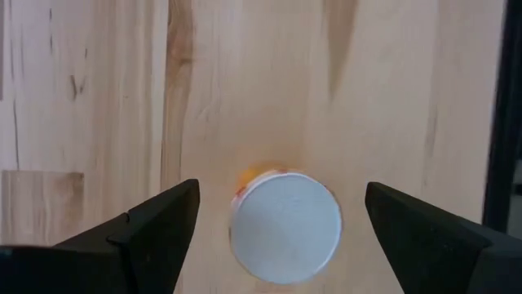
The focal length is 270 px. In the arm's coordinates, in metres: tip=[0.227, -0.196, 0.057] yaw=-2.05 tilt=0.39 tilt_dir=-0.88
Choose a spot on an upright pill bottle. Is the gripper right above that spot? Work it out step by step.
Upright pill bottle: pixel (285, 226)
Going straight down, the gripper lands at: (287, 195)
Offset right in the picture ≈ -0.002 m
Offset up in the picture ≈ -0.012 m
Picture right, in the arm's axes = (cos(yaw), sin(yaw)) = (cos(-2.05), sin(-2.05)) = (-0.461, -0.887)
Picture up, in the arm's axes = (-sin(yaw), cos(yaw)) = (0.887, -0.461)
Move = offset right × picture right + offset up × picture up = -0.002 × (-0.461, -0.887) + (-0.012) × (0.887, -0.461) = (-0.010, 0.007) m
Target = tip + move = (0.227, -0.196) + (-0.010, 0.007) = (0.217, -0.189) m
Length of the move = √((-0.010)² + 0.007²) = 0.012 m
Lined up (within 0.02 m)? 0.012 < 0.02, so yes
